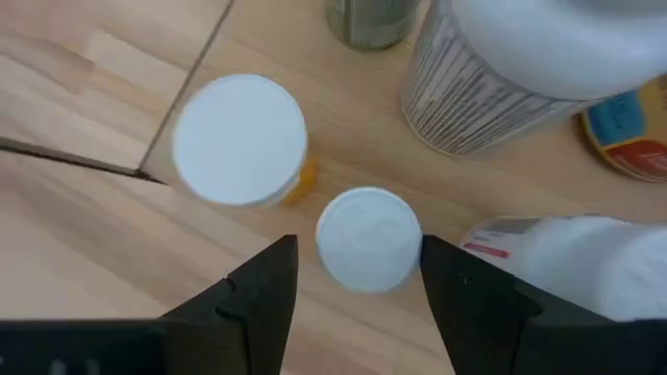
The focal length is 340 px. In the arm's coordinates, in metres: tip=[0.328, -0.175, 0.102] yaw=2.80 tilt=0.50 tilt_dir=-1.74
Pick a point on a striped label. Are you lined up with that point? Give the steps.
Striped label: pixel (459, 92)
Where the gripper would land: (364, 247)
Error right in the image ≈ 0.031 m
Error up in the image ≈ 0.050 m
Image right, in the arm's axes = (cos(yaw), sin(yaw)) = (cos(2.80), sin(2.80)) = (-0.942, 0.335)
Image up, in the arm's axes = (-sin(yaw), cos(yaw)) = (-0.335, -0.942)
Move = error right * image right + error up * image up = 0.031 * (-0.942, 0.335) + 0.050 * (-0.335, -0.942) = (-0.046, -0.037) m
Target = tip + move = (0.328, -0.175) + (-0.046, -0.037) = (0.282, -0.212) m
Distance to move = sqrt((-0.046)^2 + (-0.037)^2) = 0.059 m
Lined up (within 0.02 m)? 0.059 >= 0.02, so no
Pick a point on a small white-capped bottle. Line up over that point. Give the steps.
Small white-capped bottle: pixel (367, 239)
Where the gripper would land: (364, 247)
Error right in the image ≈ 0.001 m
Error up in the image ≈ 0.003 m
Image right, in the arm's axes = (cos(yaw), sin(yaw)) = (cos(2.80), sin(2.80)) = (-0.942, 0.335)
Image up, in the arm's axes = (-sin(yaw), cos(yaw)) = (-0.335, -0.942)
Move = error right * image right + error up * image up = 0.001 * (-0.942, 0.335) + 0.003 * (-0.335, -0.942) = (-0.002, -0.002) m
Target = tip + move = (0.328, -0.175) + (-0.002, -0.002) = (0.326, -0.177) m
Distance to move = sqrt((-0.002)^2 + (-0.002)^2) = 0.003 m
Lined up already (within 0.02 m)? 0.003 < 0.02, so yes
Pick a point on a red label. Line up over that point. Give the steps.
Red label: pixel (488, 250)
Where the gripper would land: (364, 247)
Error right in the image ≈ 0.047 m
Error up in the image ≈ -0.001 m
Image right, in the arm's axes = (cos(yaw), sin(yaw)) = (cos(2.80), sin(2.80)) = (-0.942, 0.335)
Image up, in the arm's axes = (-sin(yaw), cos(yaw)) = (-0.335, -0.942)
Move = error right * image right + error up * image up = 0.047 * (-0.942, 0.335) + (-0.001) * (-0.335, -0.942) = (-0.044, 0.017) m
Target = tip + move = (0.328, -0.175) + (-0.044, 0.017) = (0.284, -0.158) m
Distance to move = sqrt((-0.044)^2 + 0.017^2) = 0.047 m
Lined up already (within 0.02 m)? 0.047 >= 0.02, so no
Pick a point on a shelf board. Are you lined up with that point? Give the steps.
Shelf board: pixel (344, 115)
Where the gripper would land: (364, 247)
Error right in the image ≈ -0.010 m
Error up in the image ≈ 0.067 m
Image right, in the arm's axes = (cos(yaw), sin(yaw)) = (cos(2.80), sin(2.80)) = (-0.942, 0.335)
Image up, in the arm's axes = (-sin(yaw), cos(yaw)) = (-0.335, -0.942)
Move = error right * image right + error up * image up = -0.010 * (-0.942, 0.335) + 0.067 * (-0.335, -0.942) = (-0.013, -0.066) m
Target = tip + move = (0.328, -0.175) + (-0.013, -0.066) = (0.315, -0.241) m
Distance to move = sqrt((-0.013)^2 + (-0.066)^2) = 0.067 m
Lined up (within 0.02 m)? 0.067 >= 0.02, so no
